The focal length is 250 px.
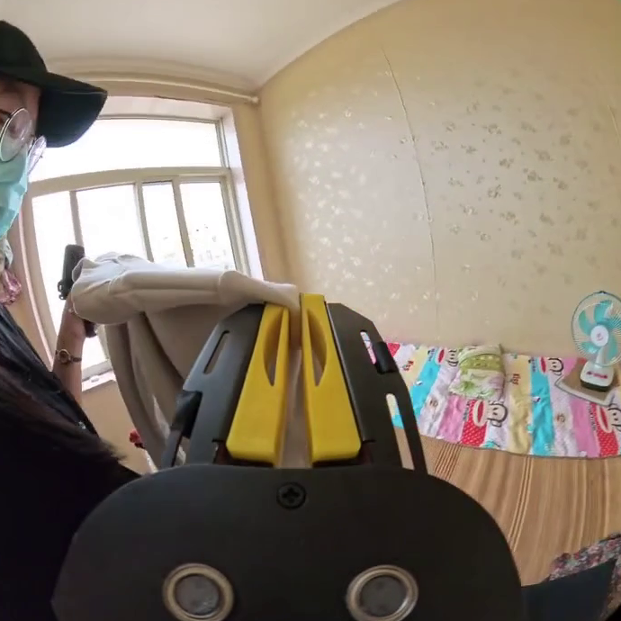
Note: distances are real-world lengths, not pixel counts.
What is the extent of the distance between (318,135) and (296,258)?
42.88 inches

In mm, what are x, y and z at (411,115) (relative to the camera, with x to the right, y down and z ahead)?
(664, -1199, 1243)

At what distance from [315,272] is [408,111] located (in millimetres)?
1451

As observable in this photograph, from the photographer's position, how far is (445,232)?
1.41 meters

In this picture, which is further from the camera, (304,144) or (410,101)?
(304,144)

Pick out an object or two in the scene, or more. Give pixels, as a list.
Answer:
- small fan [601, 337]
- striped bamboo mat [570, 499]

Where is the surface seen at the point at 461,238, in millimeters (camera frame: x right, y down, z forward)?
(918, -424, 1356)

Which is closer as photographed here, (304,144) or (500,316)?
(500,316)

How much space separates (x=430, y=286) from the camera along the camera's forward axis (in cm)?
158.3

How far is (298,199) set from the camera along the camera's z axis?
205.6 cm

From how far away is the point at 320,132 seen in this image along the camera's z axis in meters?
1.69

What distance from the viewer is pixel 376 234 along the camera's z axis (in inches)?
67.84

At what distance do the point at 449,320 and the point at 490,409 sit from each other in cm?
69.6

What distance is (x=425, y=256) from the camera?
1.54 metres

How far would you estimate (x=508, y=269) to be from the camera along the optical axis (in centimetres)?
122.2

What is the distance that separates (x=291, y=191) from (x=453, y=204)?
134.3 cm

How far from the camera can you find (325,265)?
83.24 inches
